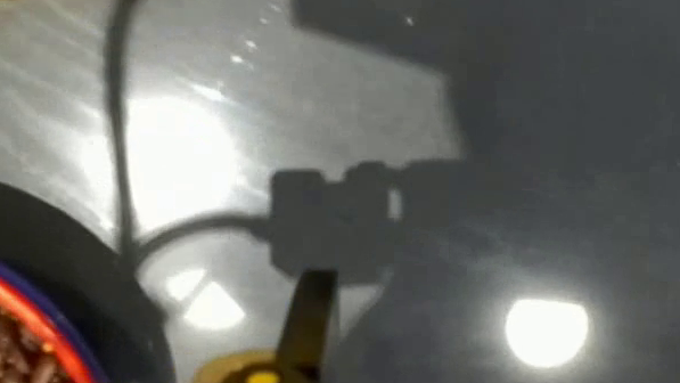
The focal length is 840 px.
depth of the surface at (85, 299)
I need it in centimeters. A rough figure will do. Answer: 26 cm
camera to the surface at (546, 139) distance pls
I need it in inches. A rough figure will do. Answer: 10 in
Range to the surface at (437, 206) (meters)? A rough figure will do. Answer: 0.26 m
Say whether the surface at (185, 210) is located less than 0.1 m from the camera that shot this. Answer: no
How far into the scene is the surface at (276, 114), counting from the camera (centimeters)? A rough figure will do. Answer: 25 cm
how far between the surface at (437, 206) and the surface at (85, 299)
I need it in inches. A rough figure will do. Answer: 4 in
